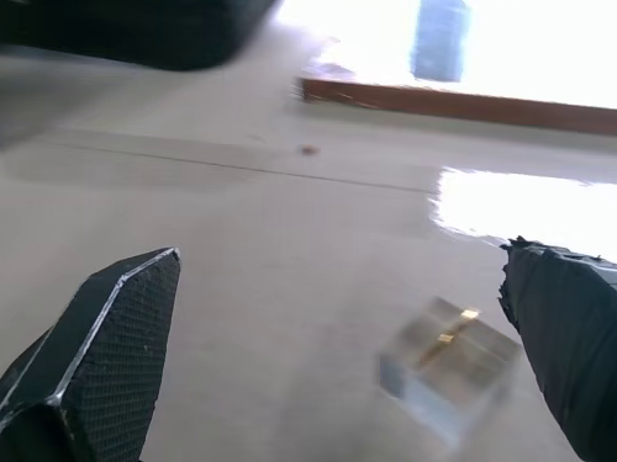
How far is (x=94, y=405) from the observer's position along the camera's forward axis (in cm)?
6.2

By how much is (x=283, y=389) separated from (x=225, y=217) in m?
0.090

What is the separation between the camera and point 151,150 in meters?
0.257

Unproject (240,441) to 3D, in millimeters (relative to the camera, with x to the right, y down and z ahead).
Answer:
(-18, 55, 127)

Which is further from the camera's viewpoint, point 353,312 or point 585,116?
point 585,116

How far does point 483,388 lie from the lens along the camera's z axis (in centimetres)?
12.8

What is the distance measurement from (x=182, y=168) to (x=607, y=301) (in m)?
0.205

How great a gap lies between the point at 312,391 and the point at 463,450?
0.042 metres

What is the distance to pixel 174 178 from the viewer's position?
0.770ft

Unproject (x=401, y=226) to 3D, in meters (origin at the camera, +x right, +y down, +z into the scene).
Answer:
(0.038, -0.002, 0.200)

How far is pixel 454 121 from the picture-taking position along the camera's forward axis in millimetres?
274

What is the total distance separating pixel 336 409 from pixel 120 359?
3.12 inches

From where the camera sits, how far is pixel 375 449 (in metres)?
0.126

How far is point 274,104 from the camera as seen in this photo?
11.78 inches

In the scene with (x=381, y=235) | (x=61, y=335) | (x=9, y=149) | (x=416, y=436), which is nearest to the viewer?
(x=61, y=335)

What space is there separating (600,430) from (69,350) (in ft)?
0.246

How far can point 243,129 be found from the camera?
272 millimetres

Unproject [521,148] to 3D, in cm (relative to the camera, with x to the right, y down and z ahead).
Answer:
(10.8, -4.2, 24.9)

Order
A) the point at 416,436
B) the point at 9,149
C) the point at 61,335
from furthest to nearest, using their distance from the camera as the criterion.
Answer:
1. the point at 9,149
2. the point at 416,436
3. the point at 61,335

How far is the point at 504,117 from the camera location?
0.268 metres

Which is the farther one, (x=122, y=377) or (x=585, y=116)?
(x=585, y=116)
